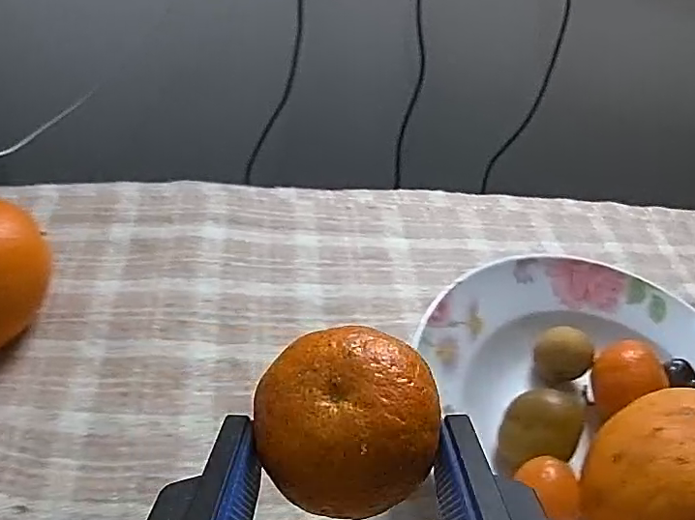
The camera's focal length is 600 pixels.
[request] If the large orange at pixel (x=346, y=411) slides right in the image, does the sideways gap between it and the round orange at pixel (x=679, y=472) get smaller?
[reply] yes
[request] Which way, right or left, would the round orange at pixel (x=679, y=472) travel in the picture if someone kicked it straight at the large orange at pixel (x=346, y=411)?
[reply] left
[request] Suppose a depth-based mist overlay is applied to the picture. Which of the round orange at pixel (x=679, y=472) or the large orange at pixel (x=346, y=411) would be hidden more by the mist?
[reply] the round orange
